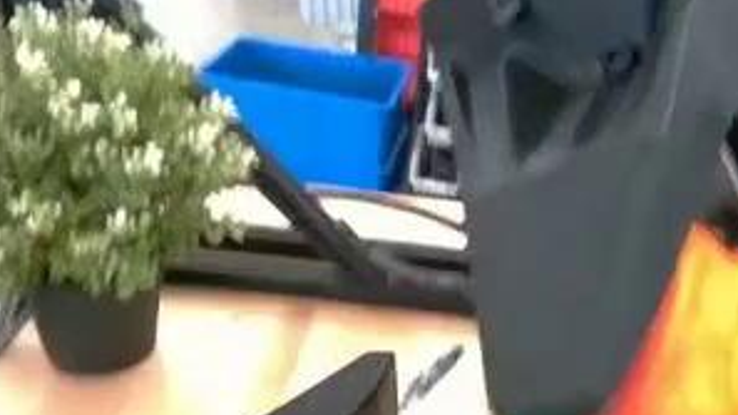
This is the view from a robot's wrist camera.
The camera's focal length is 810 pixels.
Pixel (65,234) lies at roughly 42.6 cm from the camera.
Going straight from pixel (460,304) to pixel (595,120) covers 50.1 cm.
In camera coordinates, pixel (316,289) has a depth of 60.9 cm.
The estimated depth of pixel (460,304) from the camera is 59.6 cm.
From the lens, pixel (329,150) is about 222.1 cm away.
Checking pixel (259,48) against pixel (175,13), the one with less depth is pixel (259,48).
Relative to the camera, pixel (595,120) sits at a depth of 10.4 cm.
